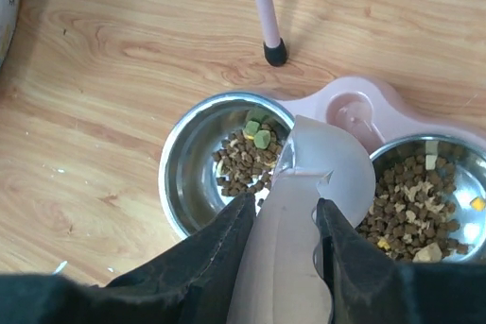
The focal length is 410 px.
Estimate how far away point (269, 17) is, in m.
0.319
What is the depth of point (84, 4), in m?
0.455
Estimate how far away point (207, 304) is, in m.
0.075
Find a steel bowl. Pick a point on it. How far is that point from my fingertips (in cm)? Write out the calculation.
Where the fingertips would meet: pixel (285, 205), depth ≈ 14.9 cm
Steel bowl: pixel (192, 200), depth ≈ 35.3 cm
Ahead = object depth - fingertip depth = 35.3 - 14.9 = 20.4 cm
Right of the fingertips ≈ -8.9 cm
Down from the fingertips ≈ 2.1 cm
Distance = √(ahead² + right² + down²) = √(20.4² + (-8.9)² + 2.1²) = 22.4 cm
